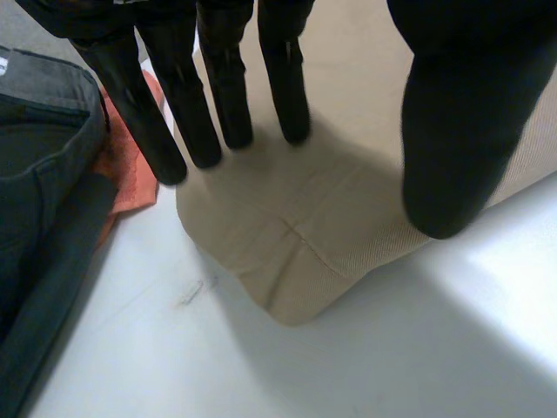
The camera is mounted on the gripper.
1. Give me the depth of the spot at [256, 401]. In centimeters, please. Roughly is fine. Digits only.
15
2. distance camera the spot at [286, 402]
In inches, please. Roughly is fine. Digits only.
6
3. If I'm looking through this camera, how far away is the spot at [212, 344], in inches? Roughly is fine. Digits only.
7
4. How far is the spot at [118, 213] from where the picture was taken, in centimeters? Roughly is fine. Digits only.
26
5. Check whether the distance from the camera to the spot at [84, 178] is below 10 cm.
No.
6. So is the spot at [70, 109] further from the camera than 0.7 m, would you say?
No.
